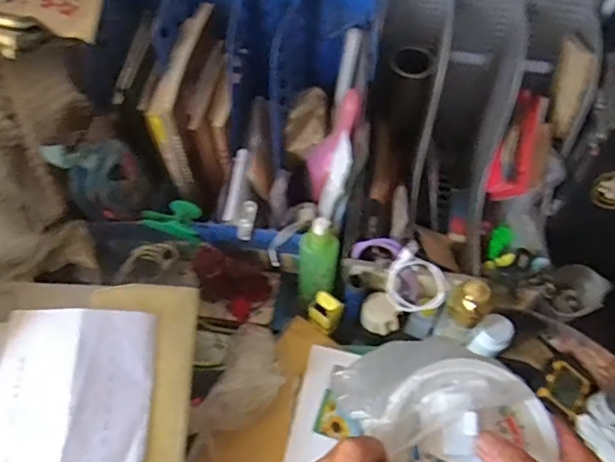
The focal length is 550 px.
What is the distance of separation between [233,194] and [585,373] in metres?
0.495

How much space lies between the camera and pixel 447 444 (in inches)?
15.97

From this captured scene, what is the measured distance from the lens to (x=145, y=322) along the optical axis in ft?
1.891

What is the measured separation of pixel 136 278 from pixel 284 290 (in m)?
0.198

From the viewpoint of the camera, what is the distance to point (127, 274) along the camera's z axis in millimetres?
729

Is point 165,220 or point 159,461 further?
point 165,220

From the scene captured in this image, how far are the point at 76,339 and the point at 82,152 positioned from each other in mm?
203

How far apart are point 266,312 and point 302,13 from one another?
38.5 cm

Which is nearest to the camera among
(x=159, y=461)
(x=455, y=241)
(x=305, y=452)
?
(x=159, y=461)

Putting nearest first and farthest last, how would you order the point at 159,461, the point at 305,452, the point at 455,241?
the point at 159,461
the point at 305,452
the point at 455,241

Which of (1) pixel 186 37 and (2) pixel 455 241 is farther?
(2) pixel 455 241

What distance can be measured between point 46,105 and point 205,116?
18.4 cm

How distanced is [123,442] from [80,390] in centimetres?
6.5

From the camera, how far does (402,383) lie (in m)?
0.428

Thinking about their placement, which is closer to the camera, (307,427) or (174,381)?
(174,381)

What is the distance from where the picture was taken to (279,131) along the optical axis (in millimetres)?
699

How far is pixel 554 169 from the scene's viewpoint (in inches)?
25.21

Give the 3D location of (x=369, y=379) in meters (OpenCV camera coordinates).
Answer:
(0.051, 0.121, 0.447)

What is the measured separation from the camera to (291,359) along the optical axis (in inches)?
27.22

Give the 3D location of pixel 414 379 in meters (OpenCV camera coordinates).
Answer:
(0.083, 0.116, 0.427)

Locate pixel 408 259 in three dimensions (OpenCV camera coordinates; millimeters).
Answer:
(119, 33, 646)

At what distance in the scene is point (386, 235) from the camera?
656mm

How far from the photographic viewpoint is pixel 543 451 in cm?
41.5
